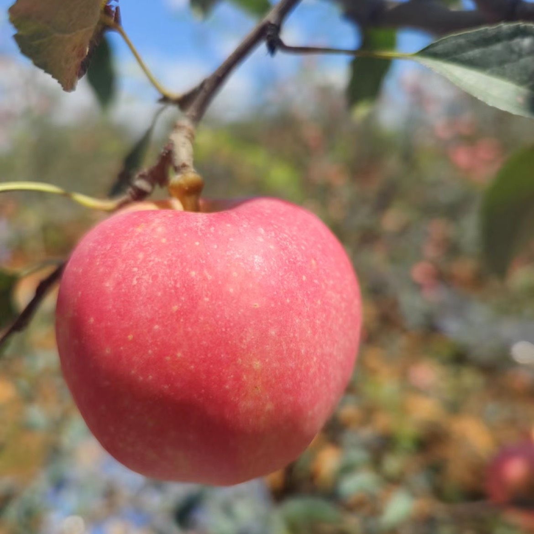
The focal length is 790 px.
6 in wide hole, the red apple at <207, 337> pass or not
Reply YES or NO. YES.
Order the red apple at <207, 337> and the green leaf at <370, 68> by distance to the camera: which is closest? The red apple.
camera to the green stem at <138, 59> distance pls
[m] ~0.218 m.
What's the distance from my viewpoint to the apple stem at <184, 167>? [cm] ~20.4 cm.
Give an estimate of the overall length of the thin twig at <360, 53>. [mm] ~37 mm.
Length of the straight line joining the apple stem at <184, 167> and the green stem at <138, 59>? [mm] ~37 mm.
